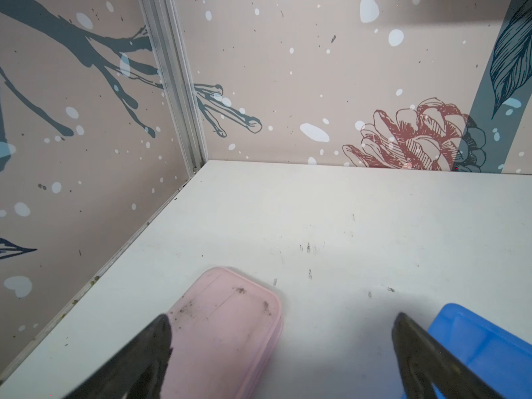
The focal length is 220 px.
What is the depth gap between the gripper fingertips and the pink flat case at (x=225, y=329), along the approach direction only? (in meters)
Roughly 0.051 meters
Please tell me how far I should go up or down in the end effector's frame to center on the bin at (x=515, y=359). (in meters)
0.059 meters down
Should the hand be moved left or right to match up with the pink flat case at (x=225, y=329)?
Left
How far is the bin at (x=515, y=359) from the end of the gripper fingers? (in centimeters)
Roughly 15.8 centimeters
